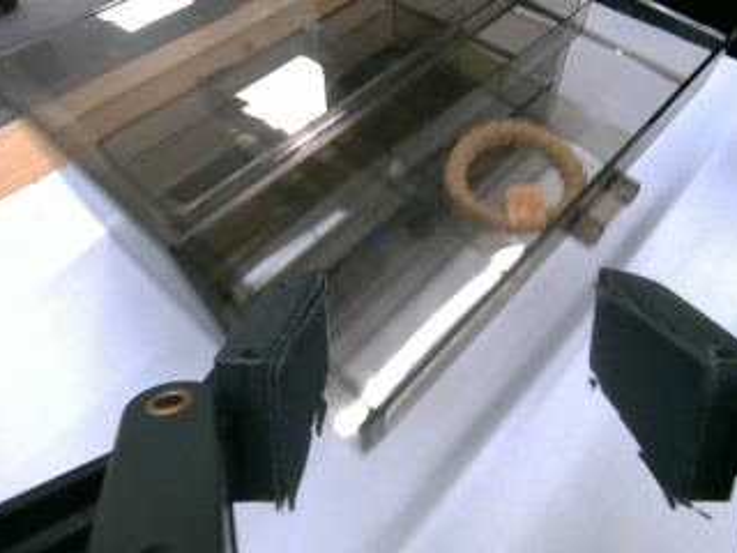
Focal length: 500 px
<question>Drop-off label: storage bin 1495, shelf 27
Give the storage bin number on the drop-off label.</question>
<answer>Storage bin 1495</answer>
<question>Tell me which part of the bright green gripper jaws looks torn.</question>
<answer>The jaws are black, not green; their lower edges look torn.</answer>
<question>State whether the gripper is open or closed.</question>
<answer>It is open.</answer>
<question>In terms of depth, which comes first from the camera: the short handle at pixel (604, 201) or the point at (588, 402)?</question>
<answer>The short handle at pixel (604, 201)</answer>
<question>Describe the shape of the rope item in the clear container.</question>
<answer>It is a round loop with an open middle.</answer>
